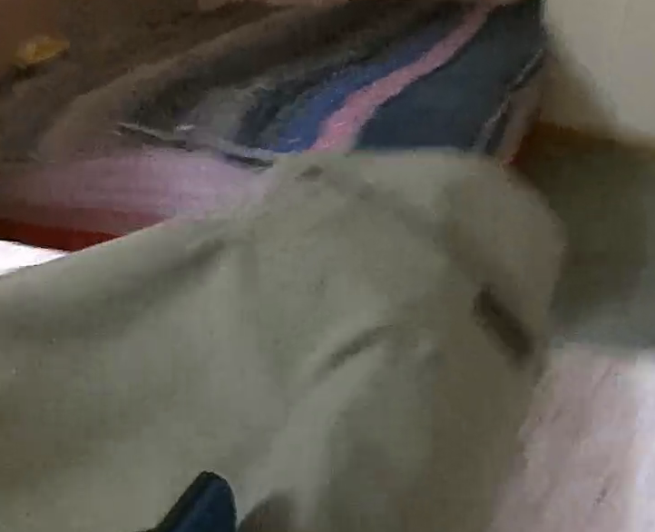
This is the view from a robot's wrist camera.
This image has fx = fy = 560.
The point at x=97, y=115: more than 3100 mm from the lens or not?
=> no
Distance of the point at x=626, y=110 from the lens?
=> approximately 198.8 cm
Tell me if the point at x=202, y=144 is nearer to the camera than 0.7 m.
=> no
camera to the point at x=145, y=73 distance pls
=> approximately 169.8 cm
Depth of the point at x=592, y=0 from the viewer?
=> approximately 183.1 cm
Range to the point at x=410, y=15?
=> approximately 211.8 cm
